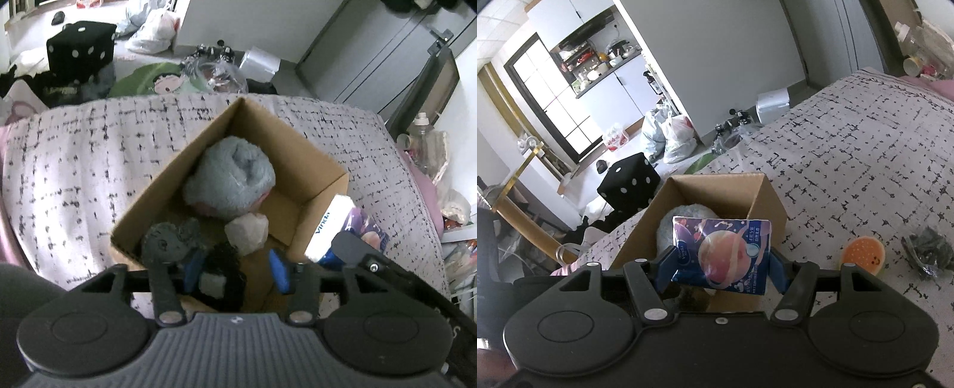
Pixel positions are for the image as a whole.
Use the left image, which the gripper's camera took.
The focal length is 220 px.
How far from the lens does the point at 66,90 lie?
0.69m

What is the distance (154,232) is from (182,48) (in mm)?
1220

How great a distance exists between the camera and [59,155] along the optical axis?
202 mm

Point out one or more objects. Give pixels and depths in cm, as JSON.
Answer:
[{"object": "fluffy blue plush", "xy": [229, 176], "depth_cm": 19.8}]

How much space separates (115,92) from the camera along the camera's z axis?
2.590 feet

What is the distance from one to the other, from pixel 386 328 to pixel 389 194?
0.47m

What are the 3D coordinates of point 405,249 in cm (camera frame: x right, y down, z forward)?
(35.5, 10.4, 35.7)

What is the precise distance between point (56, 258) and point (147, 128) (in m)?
0.19

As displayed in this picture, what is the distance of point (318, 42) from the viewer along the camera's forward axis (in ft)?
3.85

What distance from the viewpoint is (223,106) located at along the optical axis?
32.7 cm

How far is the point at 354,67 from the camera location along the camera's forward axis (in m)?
1.01

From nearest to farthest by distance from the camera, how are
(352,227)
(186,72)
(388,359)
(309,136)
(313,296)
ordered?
(388,359), (313,296), (352,227), (309,136), (186,72)

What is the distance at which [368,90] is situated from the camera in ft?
3.22

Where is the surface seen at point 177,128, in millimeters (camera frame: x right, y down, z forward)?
(-78, -94, 280)

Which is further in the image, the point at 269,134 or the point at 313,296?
the point at 269,134

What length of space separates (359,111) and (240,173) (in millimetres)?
502

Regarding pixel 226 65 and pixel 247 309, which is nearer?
pixel 247 309

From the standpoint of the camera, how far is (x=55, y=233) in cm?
17.4
